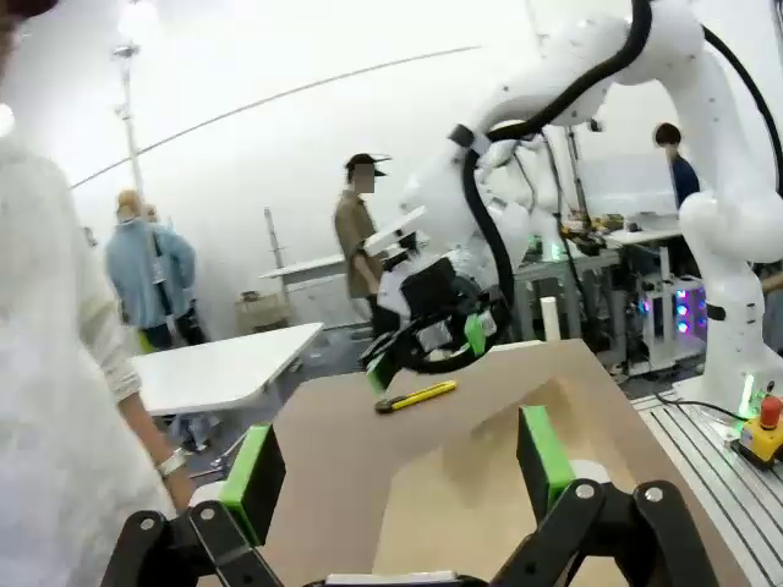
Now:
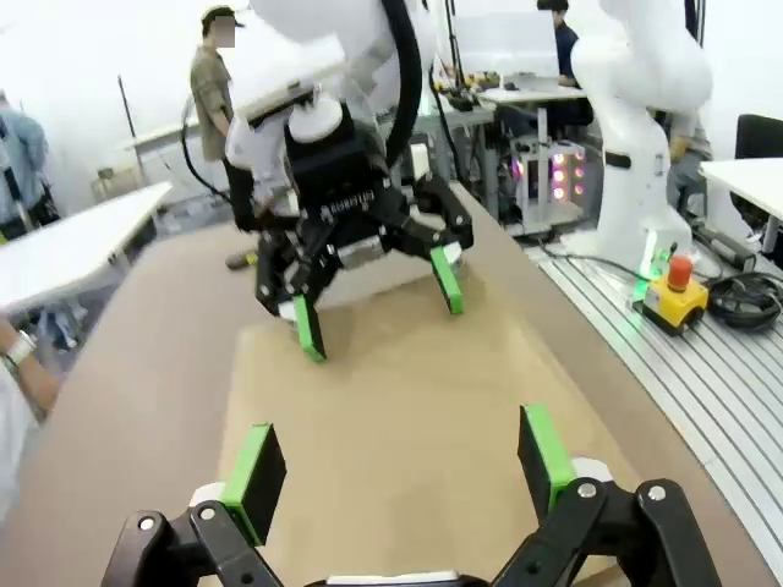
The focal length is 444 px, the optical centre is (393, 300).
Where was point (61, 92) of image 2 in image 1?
[209, 215]
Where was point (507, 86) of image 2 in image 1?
[630, 227]
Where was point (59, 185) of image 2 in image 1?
[203, 301]
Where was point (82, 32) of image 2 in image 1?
[229, 161]
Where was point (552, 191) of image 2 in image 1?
[676, 326]
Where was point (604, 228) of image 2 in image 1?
[709, 373]
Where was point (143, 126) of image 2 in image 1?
[290, 258]
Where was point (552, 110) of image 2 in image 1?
[673, 247]
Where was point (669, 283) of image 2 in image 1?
[761, 422]
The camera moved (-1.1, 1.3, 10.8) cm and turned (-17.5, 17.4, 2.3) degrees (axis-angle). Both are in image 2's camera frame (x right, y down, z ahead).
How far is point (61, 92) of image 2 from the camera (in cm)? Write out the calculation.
Same point in image 1: (209, 215)
Lens distortion: too large to triangulate
Depth ≈ 267.7 cm
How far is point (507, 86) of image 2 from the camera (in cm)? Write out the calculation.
Same point in image 1: (630, 227)
Lens distortion: too large to triangulate
Depth ≈ 209.2 cm
